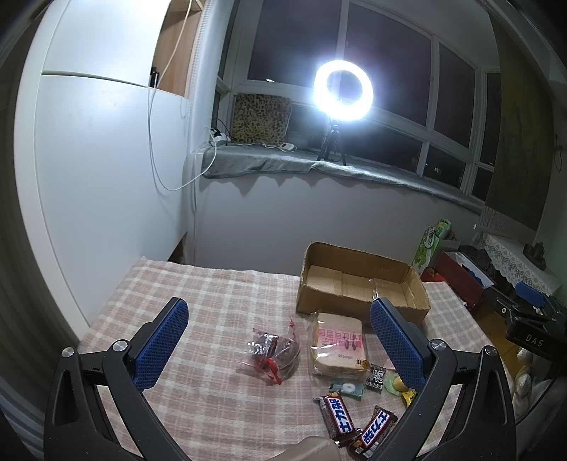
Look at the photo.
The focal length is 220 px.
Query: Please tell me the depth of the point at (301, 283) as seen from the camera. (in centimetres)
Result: 35.5
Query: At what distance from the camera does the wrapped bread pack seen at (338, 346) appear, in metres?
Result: 0.277
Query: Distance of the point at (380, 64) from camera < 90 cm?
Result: No.
